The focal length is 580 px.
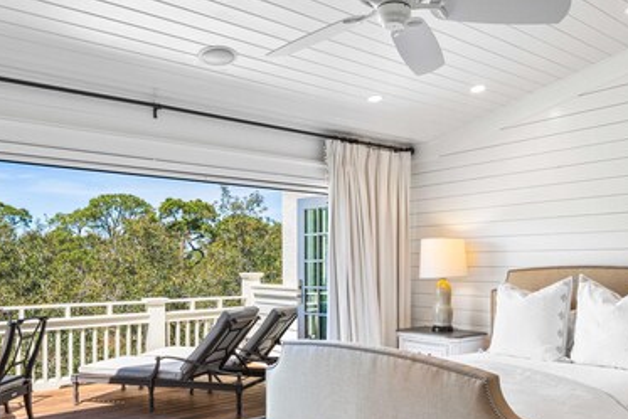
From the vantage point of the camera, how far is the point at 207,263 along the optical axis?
33.2 ft

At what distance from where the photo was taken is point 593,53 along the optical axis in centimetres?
391

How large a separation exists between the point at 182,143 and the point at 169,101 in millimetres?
297

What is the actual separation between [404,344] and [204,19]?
3.07 m

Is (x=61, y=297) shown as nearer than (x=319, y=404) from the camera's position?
No

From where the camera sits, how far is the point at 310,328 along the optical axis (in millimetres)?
5504

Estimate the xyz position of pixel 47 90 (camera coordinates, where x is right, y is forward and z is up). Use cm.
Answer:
(-159, 368, 71)

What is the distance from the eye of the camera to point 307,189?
523cm

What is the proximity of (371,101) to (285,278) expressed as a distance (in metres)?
4.82

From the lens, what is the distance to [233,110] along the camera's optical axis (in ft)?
14.3

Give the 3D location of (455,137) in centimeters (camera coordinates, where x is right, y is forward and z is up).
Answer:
(127, 513, 64)

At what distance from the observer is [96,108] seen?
12.7 feet

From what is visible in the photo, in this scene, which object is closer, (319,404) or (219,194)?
(319,404)

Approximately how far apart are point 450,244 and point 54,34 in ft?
10.3

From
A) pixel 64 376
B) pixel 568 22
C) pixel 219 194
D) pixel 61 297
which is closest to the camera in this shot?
pixel 568 22

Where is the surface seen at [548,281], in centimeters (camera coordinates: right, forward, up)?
(174, 415, -54)

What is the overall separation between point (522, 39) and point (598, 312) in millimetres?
1764

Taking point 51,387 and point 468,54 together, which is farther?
point 51,387

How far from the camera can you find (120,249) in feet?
30.5

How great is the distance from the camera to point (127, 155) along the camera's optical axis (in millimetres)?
4082

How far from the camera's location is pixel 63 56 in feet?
11.1

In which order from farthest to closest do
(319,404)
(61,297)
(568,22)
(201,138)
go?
1. (61,297)
2. (201,138)
3. (568,22)
4. (319,404)

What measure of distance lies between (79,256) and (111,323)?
2695mm
